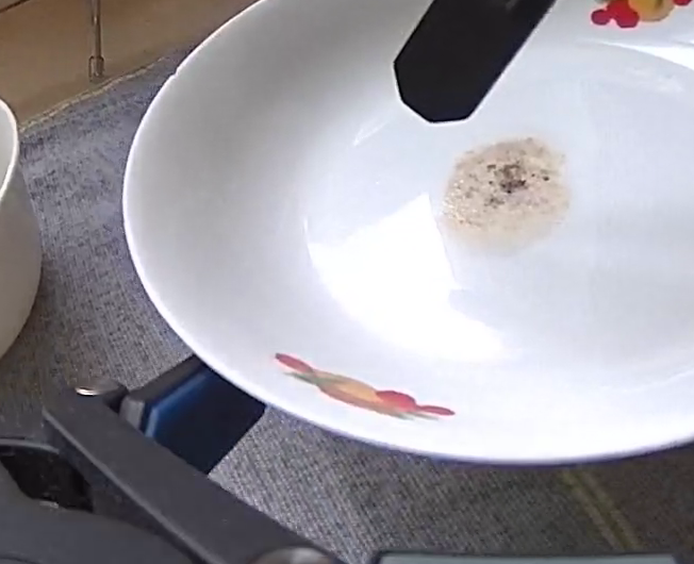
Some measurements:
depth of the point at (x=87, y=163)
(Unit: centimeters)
~28.0 cm
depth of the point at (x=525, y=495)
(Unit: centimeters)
~17.5 cm
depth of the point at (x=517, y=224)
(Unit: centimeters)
~17.1 cm
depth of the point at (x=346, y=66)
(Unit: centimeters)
~19.8 cm
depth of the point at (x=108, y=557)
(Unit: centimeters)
~6.8 cm
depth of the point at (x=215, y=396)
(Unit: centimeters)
~12.6 cm
